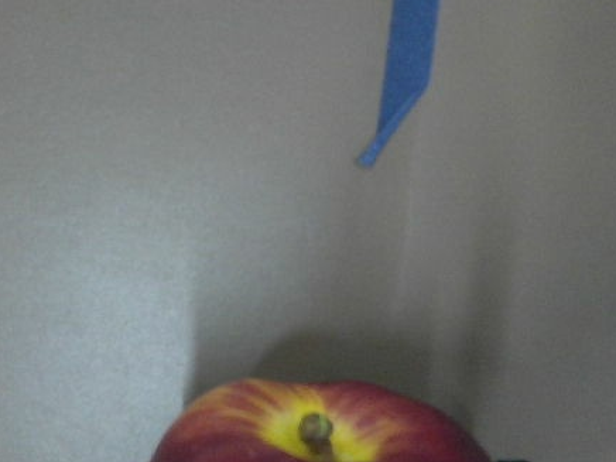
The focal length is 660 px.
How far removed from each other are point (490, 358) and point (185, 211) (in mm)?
78

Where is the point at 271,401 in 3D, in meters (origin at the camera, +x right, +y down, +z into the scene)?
(-0.008, 0.039, 0.147)

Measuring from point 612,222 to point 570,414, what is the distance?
0.144 ft

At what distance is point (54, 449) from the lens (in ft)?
0.538

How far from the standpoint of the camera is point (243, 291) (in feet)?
0.509

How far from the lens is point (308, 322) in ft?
0.506

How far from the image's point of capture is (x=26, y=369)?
0.162 metres

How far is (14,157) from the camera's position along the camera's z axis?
15.7cm

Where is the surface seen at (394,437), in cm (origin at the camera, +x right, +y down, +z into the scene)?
(1.8, 4.4, 13.9)

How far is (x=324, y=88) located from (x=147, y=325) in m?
0.070

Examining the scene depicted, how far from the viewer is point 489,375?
15.2 centimetres

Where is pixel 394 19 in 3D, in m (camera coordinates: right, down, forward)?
(0.019, -0.046, 0.146)

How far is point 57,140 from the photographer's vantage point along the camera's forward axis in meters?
0.155

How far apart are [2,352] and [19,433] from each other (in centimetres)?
2.2

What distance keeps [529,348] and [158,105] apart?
0.331 feet

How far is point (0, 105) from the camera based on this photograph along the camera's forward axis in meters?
0.156

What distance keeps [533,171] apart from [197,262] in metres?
0.078

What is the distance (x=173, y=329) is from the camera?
158 millimetres
